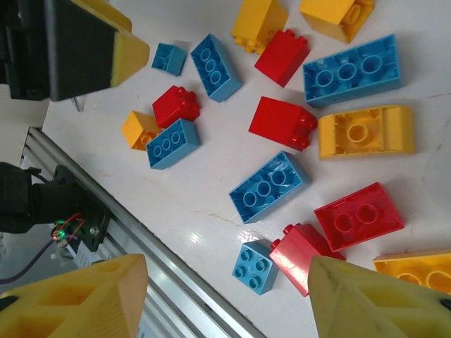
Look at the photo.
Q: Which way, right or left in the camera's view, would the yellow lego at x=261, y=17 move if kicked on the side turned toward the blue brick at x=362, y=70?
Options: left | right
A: left
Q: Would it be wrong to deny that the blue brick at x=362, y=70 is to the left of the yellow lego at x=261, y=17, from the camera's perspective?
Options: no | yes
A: no
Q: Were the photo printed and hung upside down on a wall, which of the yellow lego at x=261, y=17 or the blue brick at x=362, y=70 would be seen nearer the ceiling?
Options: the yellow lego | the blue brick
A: the blue brick
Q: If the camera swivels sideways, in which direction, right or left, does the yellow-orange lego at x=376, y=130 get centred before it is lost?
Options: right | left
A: right
